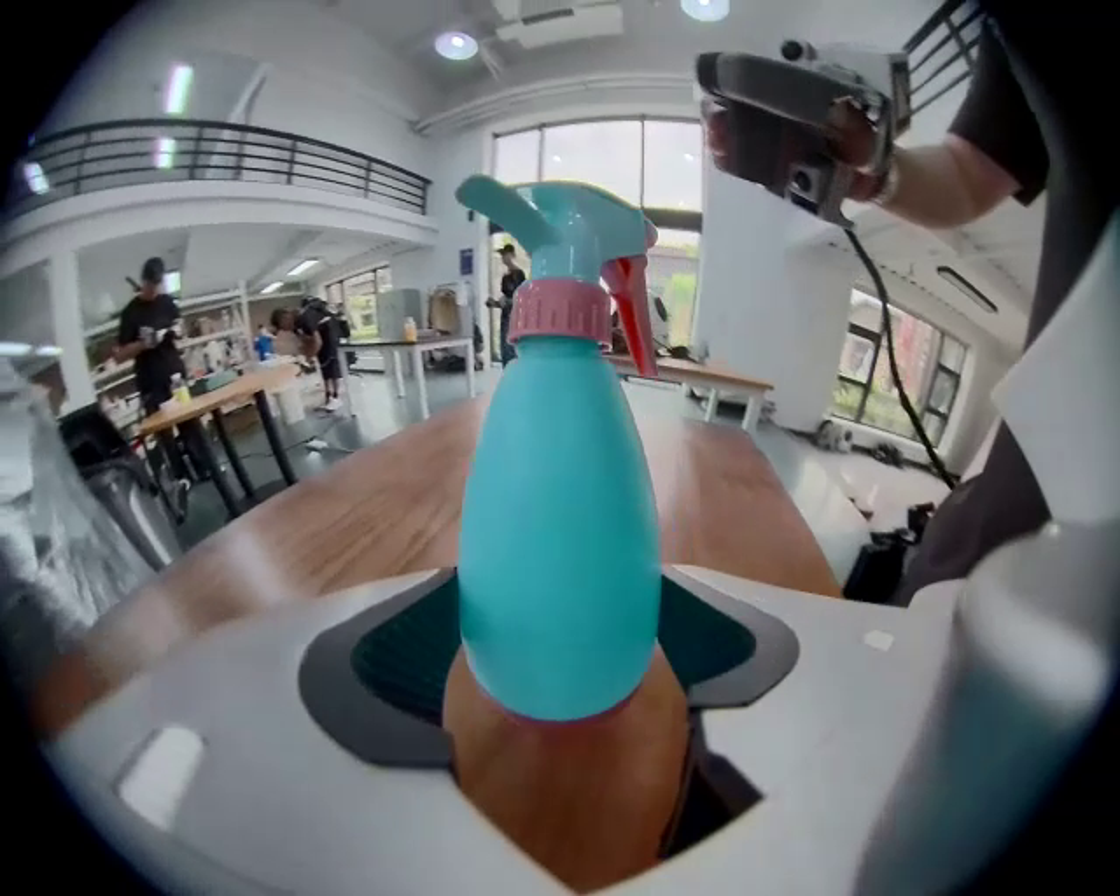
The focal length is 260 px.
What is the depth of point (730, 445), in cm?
41.6
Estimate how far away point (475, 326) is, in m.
4.14
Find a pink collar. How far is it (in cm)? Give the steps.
Pixel: (562, 312)
Endpoints: (512, 310), (609, 314)
Apparent size = sqrt((609 - 512)^2 + (314 - 310)^2) = 97 px
Physical size: about 3.6 cm
Distance from the camera = focal length * physical size / apparent size = 260 * 3.6 / 97 = 9.6 cm
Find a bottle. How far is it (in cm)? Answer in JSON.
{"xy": [562, 510], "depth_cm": 8.0}
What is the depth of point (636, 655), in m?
0.08
